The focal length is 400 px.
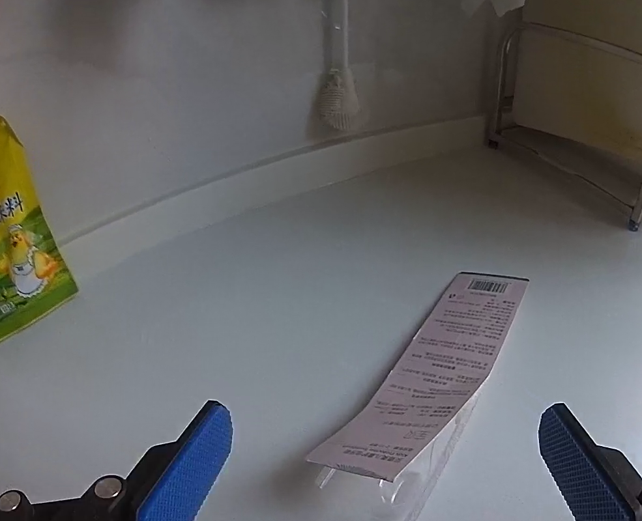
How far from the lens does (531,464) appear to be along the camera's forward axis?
6.29 inches

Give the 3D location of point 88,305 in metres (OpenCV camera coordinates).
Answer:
(-0.203, 0.033, 0.302)

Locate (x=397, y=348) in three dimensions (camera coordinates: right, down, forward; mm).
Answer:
(46, 53, 232)

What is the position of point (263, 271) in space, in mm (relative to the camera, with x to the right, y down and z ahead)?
(-44, 8, 306)

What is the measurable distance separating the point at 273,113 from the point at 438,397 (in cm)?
28.2

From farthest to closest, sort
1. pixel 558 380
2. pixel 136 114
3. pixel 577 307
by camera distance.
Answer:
pixel 136 114
pixel 577 307
pixel 558 380

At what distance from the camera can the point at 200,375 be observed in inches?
9.18

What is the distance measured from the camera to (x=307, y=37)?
32.0cm

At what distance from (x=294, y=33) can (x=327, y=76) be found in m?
0.055

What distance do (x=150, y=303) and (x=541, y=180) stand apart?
40.2 cm

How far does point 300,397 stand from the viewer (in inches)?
8.42

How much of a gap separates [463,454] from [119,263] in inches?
12.80

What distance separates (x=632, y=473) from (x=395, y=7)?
0.399 metres

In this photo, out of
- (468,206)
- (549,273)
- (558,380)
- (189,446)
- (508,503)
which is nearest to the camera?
(189,446)

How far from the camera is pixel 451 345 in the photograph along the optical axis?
22.7 cm

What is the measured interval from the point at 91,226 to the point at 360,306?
0.253 metres

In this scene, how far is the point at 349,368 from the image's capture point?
0.741 ft

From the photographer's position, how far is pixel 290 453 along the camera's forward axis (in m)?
0.187

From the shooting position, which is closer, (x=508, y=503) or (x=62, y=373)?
(x=508, y=503)

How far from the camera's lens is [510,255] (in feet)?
0.948

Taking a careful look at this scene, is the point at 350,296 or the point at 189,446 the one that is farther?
the point at 350,296

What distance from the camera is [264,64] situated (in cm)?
32.0

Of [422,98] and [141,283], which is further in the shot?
[422,98]
